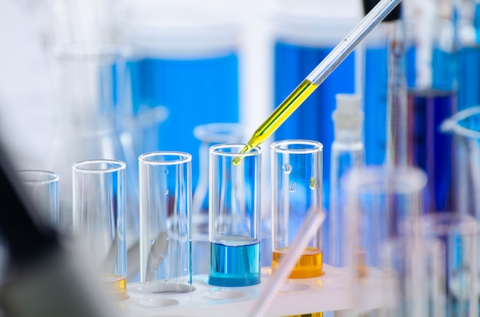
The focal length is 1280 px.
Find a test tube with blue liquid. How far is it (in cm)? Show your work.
Pixel: (234, 216)
Opposite edges: (234, 144), (234, 285)
Span in the image = 285 - 144 = 141 px
Real span ≈ 5.3 cm
Depth = focal length * real span / span in the image = 1280 * 5.3 / 141 = 48.1 cm
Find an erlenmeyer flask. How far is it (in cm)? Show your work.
Pixel: (89, 121)
Opposite edges: (84, 43), (127, 245)
Span in the image = sqrt((127 - 84)^2 + (245 - 43)^2) = 207 px
Real span ≈ 11.3 cm
Depth = focal length * real span / span in the image = 1280 * 11.3 / 207 = 69.9 cm
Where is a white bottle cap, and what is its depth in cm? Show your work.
Pixel: (348, 113)
Opposite edges: (346, 93), (350, 132)
Span in the image = sqrt((350 - 346)^2 + (132 - 93)^2) = 39 px
Real span ≈ 1.7 cm
Depth = focal length * real span / span in the image = 1280 * 1.7 / 39 = 55.8 cm
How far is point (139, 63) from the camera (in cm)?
84.8
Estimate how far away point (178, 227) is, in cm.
48.2
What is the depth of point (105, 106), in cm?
73.0
